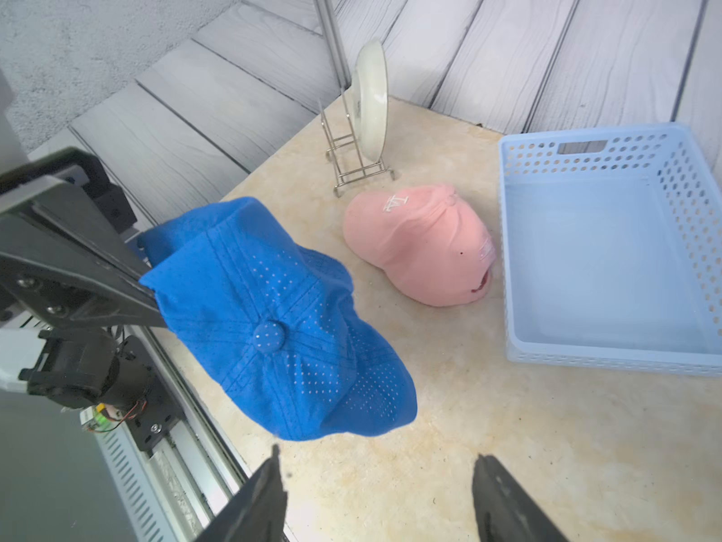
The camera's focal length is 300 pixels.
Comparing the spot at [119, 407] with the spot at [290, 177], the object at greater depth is the spot at [290, 177].
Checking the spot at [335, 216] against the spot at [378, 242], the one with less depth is the spot at [378, 242].
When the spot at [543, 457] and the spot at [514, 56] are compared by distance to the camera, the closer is the spot at [543, 457].
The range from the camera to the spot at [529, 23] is 47.7 centimeters.
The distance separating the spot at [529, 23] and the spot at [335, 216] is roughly 42.4 centimeters.
